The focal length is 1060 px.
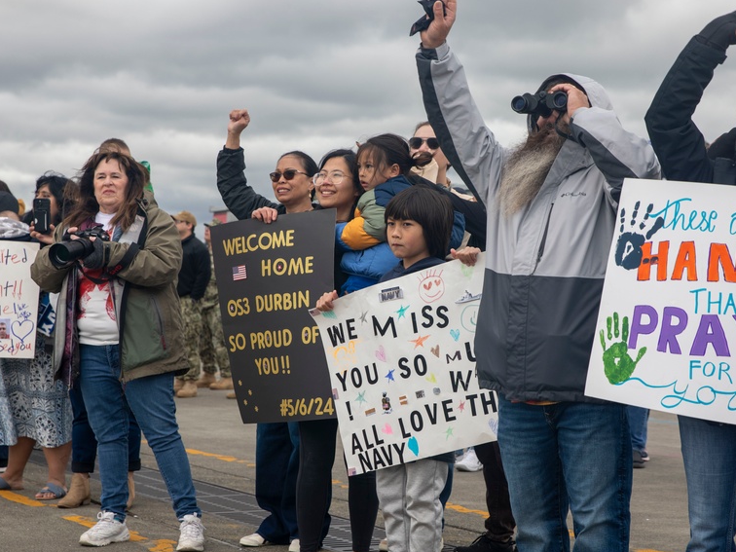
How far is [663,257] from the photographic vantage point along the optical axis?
11.8 ft

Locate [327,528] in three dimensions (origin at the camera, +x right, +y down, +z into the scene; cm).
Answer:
(-21, 129, 545)

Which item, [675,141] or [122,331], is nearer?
[675,141]

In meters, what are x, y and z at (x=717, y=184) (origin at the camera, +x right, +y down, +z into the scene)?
(1.18, -0.31, 3.56)

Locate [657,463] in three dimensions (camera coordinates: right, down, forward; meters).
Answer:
(2.41, 1.56, 8.77)

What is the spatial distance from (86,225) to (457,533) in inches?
108

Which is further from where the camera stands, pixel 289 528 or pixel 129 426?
pixel 129 426

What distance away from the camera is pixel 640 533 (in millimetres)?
6085

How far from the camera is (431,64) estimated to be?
12.8 ft

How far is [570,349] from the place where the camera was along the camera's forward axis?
361 cm

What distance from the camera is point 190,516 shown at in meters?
5.62

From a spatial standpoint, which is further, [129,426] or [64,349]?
[129,426]

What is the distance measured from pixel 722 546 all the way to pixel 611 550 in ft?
1.23

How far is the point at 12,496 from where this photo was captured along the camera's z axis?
716 centimetres

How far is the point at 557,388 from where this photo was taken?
3.60 metres

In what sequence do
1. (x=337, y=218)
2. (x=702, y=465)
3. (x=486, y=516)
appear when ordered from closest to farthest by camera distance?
1. (x=702, y=465)
2. (x=337, y=218)
3. (x=486, y=516)

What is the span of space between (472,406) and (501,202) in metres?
1.04

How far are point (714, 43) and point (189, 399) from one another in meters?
11.1

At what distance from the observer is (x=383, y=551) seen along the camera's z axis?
223 inches

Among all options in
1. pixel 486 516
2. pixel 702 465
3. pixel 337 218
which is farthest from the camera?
pixel 486 516

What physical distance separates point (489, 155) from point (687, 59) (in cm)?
84

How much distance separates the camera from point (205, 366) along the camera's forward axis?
49.1 feet

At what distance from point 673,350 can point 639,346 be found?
0.37 feet
